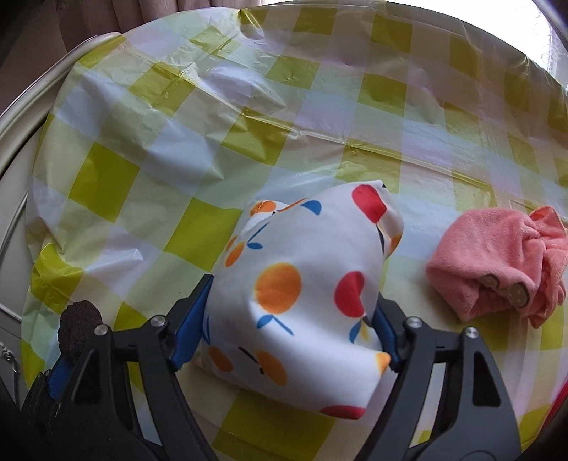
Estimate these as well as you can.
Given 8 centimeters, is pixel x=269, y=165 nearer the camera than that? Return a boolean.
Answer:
False
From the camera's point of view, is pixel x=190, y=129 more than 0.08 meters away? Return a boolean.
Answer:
True
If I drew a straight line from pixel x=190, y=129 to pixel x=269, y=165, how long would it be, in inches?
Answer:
3.2 inches
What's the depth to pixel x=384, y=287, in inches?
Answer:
4.7 inches
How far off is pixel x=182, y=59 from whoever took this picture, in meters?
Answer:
0.166 meters
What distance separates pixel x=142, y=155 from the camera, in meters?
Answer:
0.151 meters
